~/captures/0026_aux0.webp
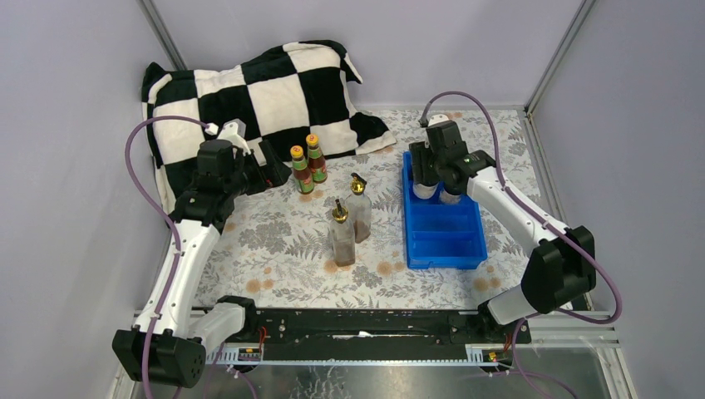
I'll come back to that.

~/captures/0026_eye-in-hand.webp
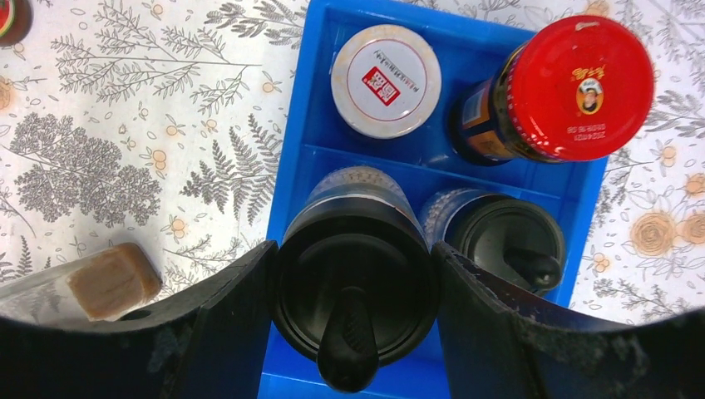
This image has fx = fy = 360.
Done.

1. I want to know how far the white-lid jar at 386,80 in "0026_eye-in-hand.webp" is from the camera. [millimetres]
I'd say 197 mm.
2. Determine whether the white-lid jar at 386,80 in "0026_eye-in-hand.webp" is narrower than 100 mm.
yes
